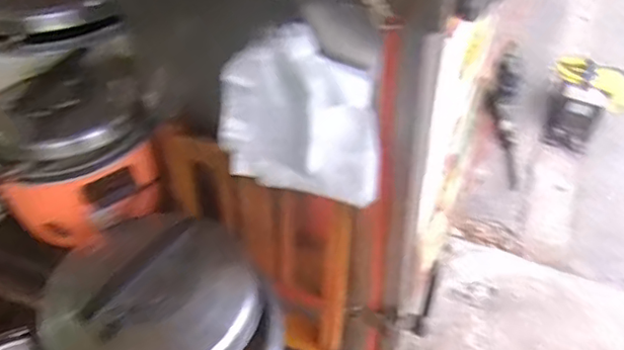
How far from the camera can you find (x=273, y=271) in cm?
103.0

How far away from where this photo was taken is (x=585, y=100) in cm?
213.4

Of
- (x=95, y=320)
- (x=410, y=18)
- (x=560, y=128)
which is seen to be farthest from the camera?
(x=560, y=128)

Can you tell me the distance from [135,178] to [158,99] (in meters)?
0.141

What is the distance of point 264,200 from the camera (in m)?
0.984

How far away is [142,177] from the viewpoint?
1.020 meters

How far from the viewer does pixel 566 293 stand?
5.408 feet

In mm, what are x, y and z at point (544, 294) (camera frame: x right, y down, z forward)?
(645, 333, 1649)

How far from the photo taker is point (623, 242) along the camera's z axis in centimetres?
195.5

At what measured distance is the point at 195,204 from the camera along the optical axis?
1048 millimetres

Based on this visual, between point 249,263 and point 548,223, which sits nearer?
point 249,263

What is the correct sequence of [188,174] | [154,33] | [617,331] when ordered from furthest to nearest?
[617,331]
[188,174]
[154,33]

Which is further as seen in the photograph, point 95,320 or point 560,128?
point 560,128

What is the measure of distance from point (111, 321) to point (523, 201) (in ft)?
5.051

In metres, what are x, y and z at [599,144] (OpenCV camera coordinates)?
(1.062, -0.114, 2.199)

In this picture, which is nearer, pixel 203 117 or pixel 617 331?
pixel 203 117

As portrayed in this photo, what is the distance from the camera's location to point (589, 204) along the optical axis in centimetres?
204.6

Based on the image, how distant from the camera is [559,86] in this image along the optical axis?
2.258m

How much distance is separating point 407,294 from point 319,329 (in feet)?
0.579

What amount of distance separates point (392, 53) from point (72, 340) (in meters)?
0.573

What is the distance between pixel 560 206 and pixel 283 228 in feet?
4.442

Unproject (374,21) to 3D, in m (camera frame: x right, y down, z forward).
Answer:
(0.076, -0.187, 0.725)

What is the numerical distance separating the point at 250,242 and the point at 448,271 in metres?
0.867
